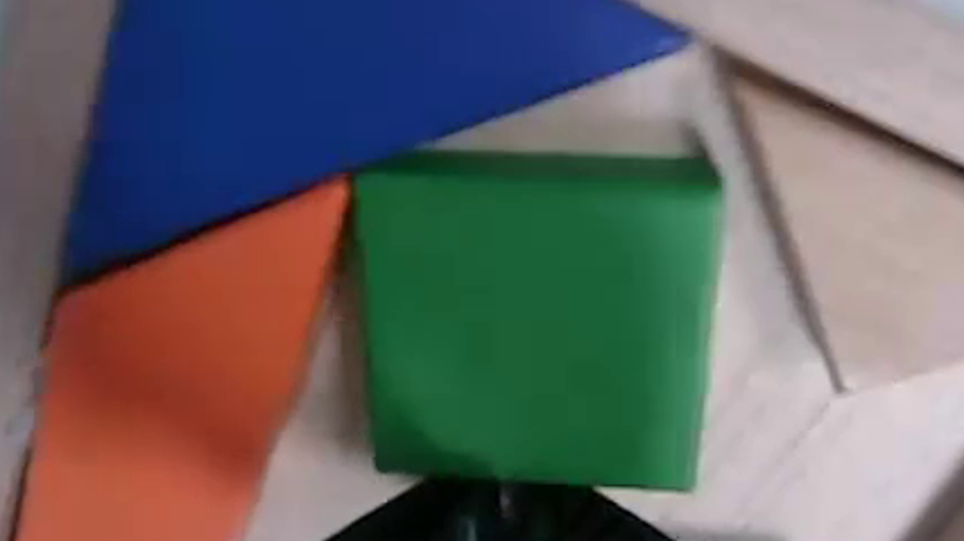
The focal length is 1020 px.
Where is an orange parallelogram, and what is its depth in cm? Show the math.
Location: (170, 390)
Endpoints: (42, 357), (282, 422)
Apparent size = sqrt((282 - 42)**2 + (422 - 357)**2) = 249 px
True size ~ 2.6 cm
Distance = focal length * true size / apparent size = 1020 * 2.6 / 249 = 10.7 cm
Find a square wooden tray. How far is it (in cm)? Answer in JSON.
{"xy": [937, 109], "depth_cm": 9.0}
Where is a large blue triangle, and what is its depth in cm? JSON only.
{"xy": [304, 30], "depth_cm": 9.3}
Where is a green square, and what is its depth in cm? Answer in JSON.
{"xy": [537, 315], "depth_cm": 10.2}
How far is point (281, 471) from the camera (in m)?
0.126
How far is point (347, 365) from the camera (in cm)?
11.8
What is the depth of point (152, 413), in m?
0.113
